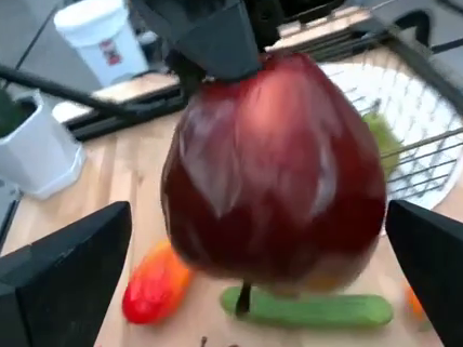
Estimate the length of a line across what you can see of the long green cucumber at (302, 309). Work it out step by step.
Actual size: about 16.4 cm
Opposite edges: (220, 304), (393, 315)
Size in the image = sqrt((393 - 220)^2 + (315 - 304)^2) = 173 px
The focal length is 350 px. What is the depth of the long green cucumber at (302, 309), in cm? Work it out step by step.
Distance = focal length * actual size / size in the image = 350 * 16.4 / 173 = 33.2 cm
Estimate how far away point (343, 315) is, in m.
0.32
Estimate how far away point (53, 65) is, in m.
3.06
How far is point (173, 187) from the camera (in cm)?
11.5
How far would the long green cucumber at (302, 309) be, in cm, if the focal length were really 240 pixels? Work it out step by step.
Distance = focal length * actual size / size in the image = 240 * 16.4 / 173 = 22.8 cm
